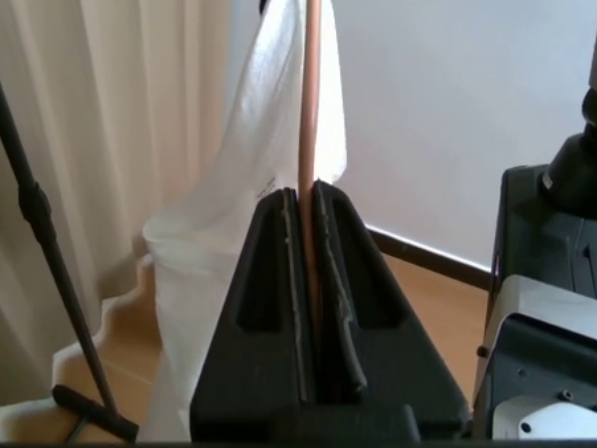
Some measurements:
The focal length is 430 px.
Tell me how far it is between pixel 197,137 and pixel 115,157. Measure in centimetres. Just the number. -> 43.7
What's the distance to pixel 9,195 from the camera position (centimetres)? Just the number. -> 73.2
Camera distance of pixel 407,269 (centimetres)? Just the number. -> 164.4
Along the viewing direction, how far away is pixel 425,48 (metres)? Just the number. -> 1.190
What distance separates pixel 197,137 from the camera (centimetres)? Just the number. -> 138.7
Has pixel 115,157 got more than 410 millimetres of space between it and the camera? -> Yes.
